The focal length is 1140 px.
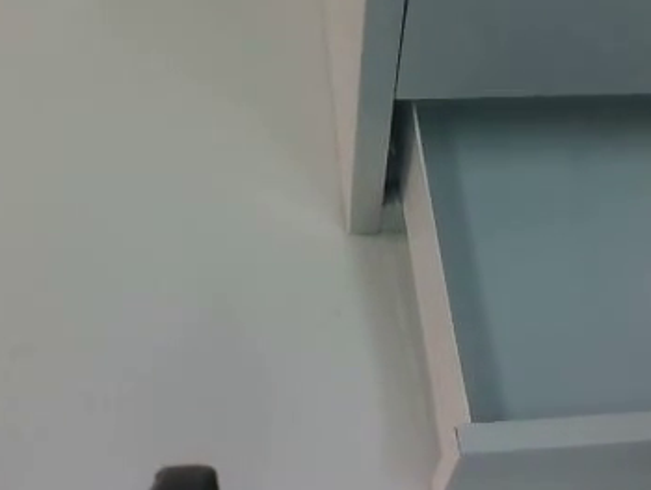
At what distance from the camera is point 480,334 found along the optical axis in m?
0.528

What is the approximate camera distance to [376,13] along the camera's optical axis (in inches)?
17.56

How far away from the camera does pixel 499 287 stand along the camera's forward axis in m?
0.542

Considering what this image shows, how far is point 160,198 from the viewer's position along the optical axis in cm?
57.7

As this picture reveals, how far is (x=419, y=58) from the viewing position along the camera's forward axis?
0.471 metres

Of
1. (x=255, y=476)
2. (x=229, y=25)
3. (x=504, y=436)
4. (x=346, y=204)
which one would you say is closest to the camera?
(x=504, y=436)

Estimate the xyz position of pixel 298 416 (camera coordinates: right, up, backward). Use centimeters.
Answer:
(-1.2, -7.6, -50.9)

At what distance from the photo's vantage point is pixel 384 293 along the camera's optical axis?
54.9 centimetres

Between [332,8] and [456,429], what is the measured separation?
256 mm

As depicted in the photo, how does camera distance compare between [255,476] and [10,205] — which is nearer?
[255,476]

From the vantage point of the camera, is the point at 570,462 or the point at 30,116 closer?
the point at 570,462

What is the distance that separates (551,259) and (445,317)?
0.311 feet

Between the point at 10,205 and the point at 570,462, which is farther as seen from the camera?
the point at 10,205

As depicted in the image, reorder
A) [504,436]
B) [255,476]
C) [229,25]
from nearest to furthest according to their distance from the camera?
1. [504,436]
2. [255,476]
3. [229,25]

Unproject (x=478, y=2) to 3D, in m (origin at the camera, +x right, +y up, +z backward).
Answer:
(0.059, 0.094, -0.447)

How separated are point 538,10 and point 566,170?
13.6 centimetres

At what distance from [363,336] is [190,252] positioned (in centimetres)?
9.5

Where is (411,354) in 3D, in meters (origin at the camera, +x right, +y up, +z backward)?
(0.040, -0.051, -0.530)

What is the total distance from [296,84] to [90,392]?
0.214m

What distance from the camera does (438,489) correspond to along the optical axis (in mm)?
481

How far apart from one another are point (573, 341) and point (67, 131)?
11.01 inches

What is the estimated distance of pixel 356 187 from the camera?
538mm

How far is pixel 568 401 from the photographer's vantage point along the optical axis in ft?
1.690
